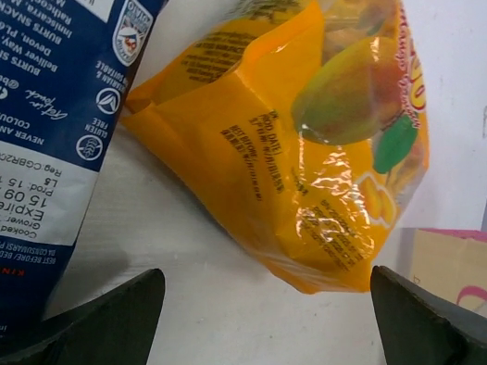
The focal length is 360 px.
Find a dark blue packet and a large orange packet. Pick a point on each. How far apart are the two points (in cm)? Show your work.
Dark blue packet: at (64, 50), depth ≈ 9.3 cm
Large orange packet: at (288, 116), depth ≈ 12.6 cm
Gap across the image ≈ 5.9 cm
Depth gap = 12.6 − 9.3 = 3.3 cm
Straight-line distance = √(gap across the image² + depth gap²) = √(5.9² + 3.3²) = 6.8 cm
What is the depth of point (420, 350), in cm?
9.7
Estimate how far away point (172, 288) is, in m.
0.18
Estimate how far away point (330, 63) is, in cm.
13.4
